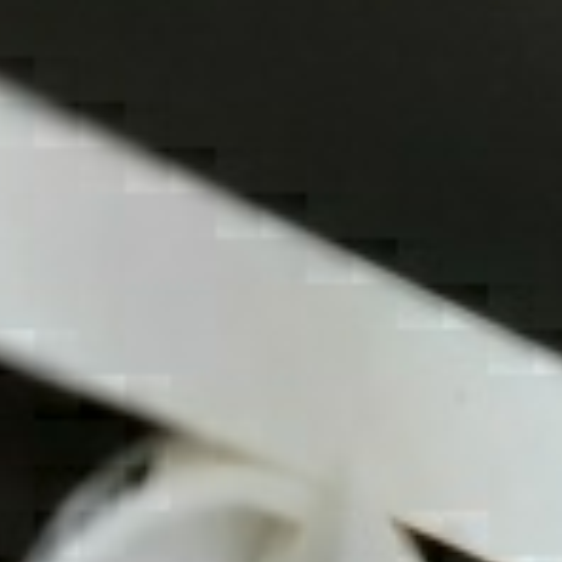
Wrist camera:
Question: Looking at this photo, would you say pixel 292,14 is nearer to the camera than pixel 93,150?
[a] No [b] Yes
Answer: a

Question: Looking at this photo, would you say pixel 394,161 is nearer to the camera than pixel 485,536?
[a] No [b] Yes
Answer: a

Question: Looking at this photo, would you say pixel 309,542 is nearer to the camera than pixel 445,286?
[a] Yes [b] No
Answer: a

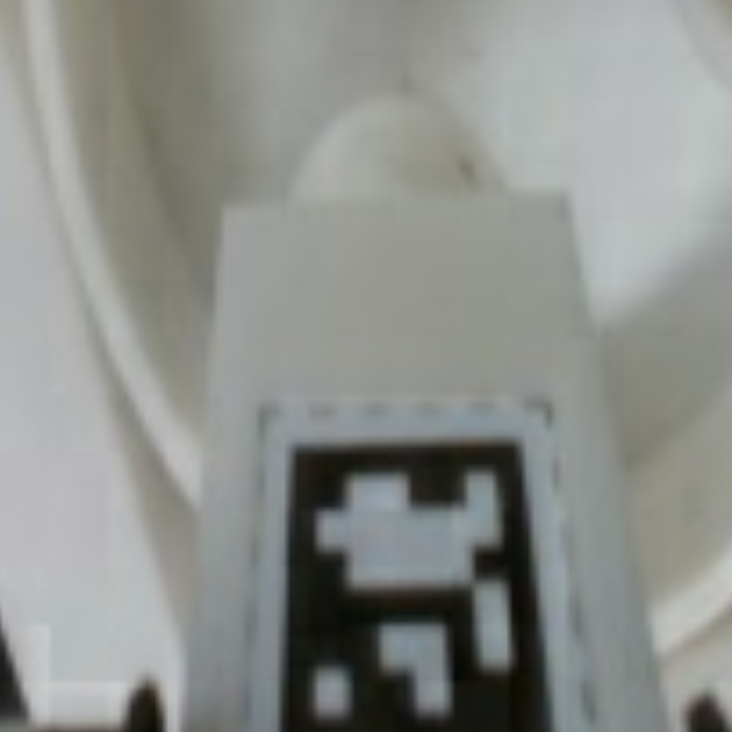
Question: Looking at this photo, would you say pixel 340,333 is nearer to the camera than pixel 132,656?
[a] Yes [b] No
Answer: a

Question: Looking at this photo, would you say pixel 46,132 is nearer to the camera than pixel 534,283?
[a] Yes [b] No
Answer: b

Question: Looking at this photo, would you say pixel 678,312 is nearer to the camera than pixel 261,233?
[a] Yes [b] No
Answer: b

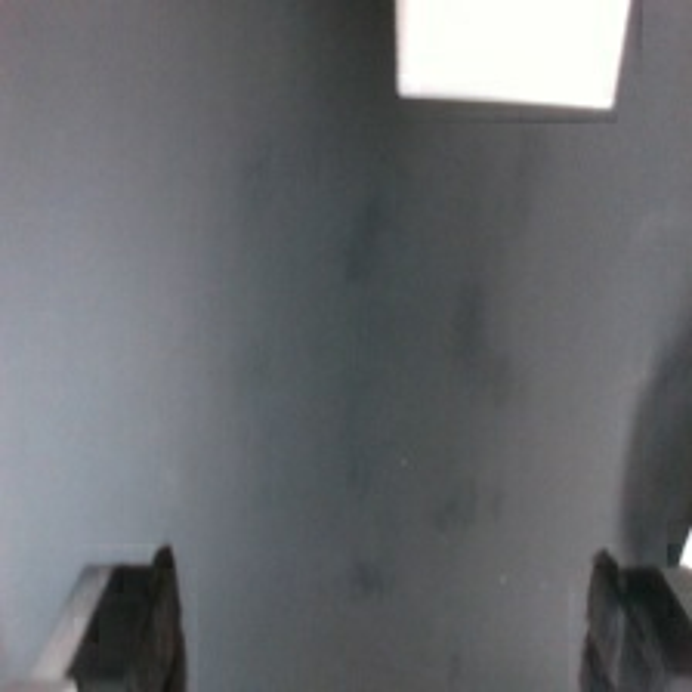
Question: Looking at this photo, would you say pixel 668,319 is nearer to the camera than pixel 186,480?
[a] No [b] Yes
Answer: b

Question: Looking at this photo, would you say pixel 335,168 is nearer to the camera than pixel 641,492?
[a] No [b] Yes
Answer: b

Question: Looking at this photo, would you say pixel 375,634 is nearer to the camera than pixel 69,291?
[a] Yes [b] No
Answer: b

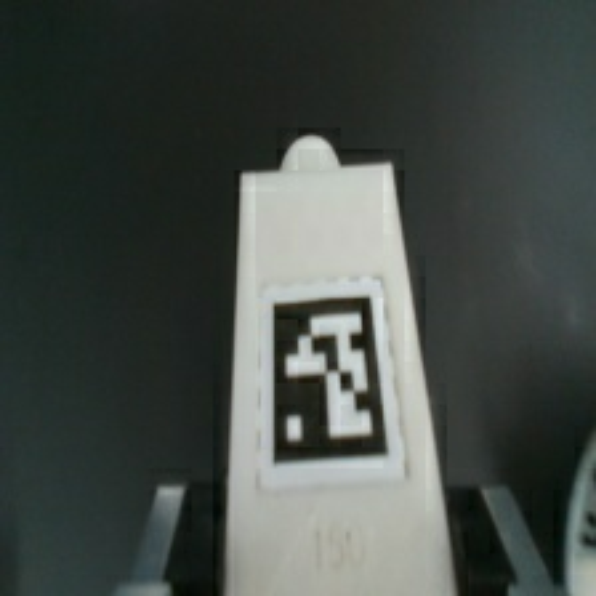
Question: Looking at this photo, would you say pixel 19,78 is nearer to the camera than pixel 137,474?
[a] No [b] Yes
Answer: a

